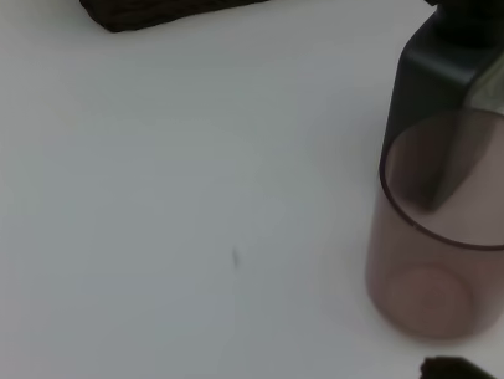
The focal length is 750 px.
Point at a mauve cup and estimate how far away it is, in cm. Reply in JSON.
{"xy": [462, 220], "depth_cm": 36.4}
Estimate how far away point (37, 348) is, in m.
0.375
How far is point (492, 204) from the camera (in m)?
0.342
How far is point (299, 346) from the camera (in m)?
0.366
